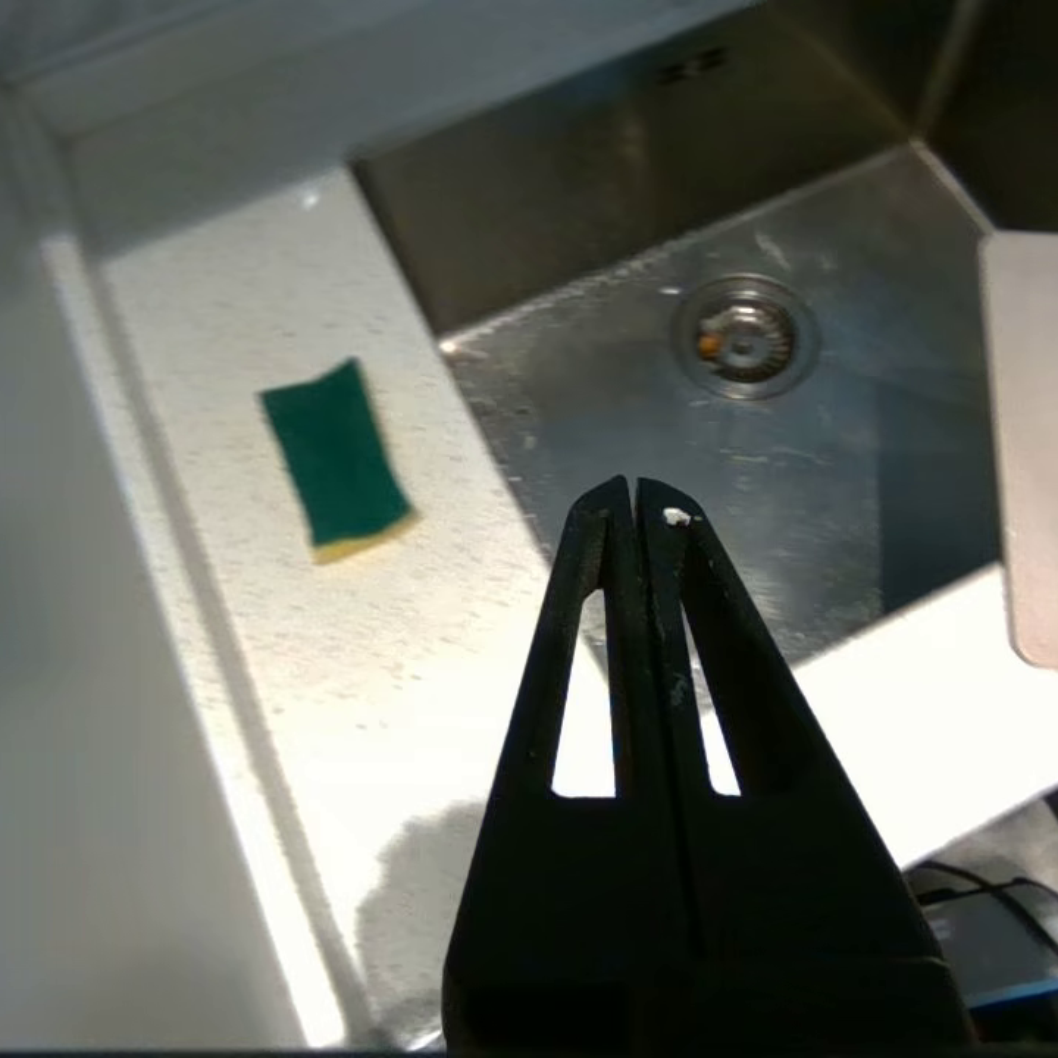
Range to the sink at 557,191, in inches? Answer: Approx. 27.6 in.
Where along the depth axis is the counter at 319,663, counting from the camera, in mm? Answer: Approx. 461 mm.
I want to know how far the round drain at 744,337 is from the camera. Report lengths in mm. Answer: Approx. 794 mm.
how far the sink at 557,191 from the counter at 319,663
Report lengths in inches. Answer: Approx. 16.2 in.
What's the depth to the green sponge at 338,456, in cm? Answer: Approx. 47.8 cm.
